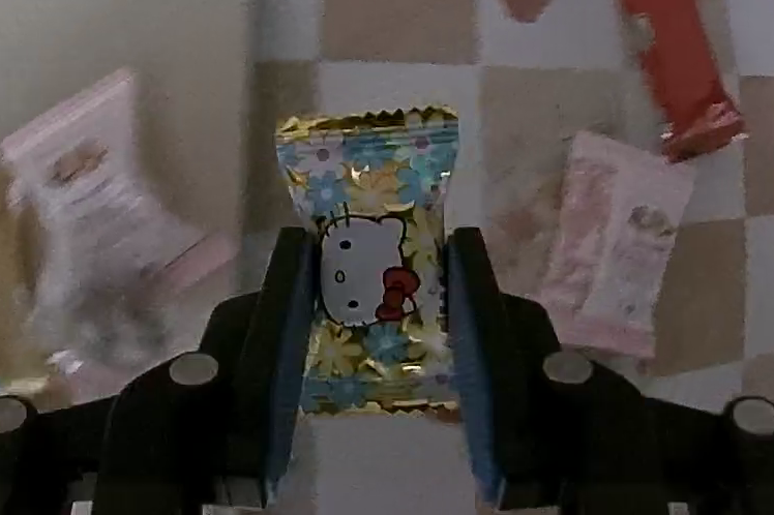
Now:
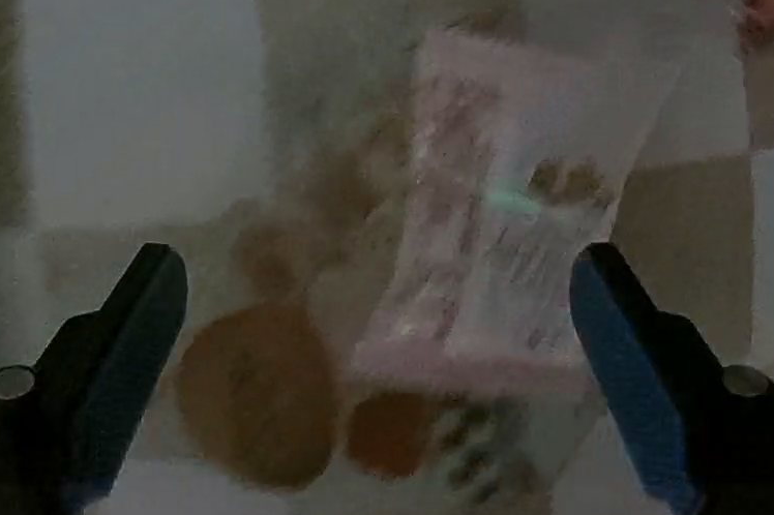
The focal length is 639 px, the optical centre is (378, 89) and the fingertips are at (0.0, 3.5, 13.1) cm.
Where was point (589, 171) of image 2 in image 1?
[661, 213]
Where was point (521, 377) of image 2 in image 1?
[620, 337]
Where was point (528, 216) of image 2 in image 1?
[629, 237]
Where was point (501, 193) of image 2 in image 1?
[616, 222]
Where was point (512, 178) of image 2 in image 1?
[621, 215]
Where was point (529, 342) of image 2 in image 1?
[626, 313]
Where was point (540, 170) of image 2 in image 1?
[635, 211]
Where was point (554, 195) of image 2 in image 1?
[643, 225]
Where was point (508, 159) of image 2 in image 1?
[619, 205]
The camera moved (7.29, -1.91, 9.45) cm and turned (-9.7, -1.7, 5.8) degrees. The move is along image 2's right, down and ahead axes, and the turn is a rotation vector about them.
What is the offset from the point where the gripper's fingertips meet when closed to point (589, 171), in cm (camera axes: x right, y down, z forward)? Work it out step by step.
In image 1: (661, 213)
Lens distortion: too large to triangulate
Depth ≈ 13.4 cm
Right of the camera ≈ 4.6 cm
Down from the camera ≈ 1.8 cm
From the fingertips = (right, down, depth) - fingertips = (4.6, 1.8, 13.4) - (0.0, 3.5, 13.1) = (4.6, -1.7, 0.3) cm
If I closed now, would that point be between the fingertips? maybe
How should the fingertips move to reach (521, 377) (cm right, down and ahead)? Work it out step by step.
In image 1: (620, 337)
Lens distortion: noticeable, but triangulation still works here
With the camera's turn undone = (620, 337) rotated by (9.7, 1.7, -5.8) degrees = (648, 196)
Shift in y = 196 - 377 = -181 px
Pixels from centre = 196 - 89 = 107 px
Depth = (focal length · move down - pixels from centre · move ahead) / shift = (639 · (-1.91) - 107 · 9.45) / (-181) = (-1220.49 - 1011.15) / (-181) = -2231.64 / (-181) = 12.3 cm
Right of the camera ≈ 3.0 cm
Down from the camera ≈ 6.1 cm
From the fingertips = (right, down, depth) - fingertips = (3.0, 6.1, 12.3) - (0.0, 3.5, 13.1) = (3.0, 2.6, -0.8) cm
If I closed now, would that point be between the fingertips? no
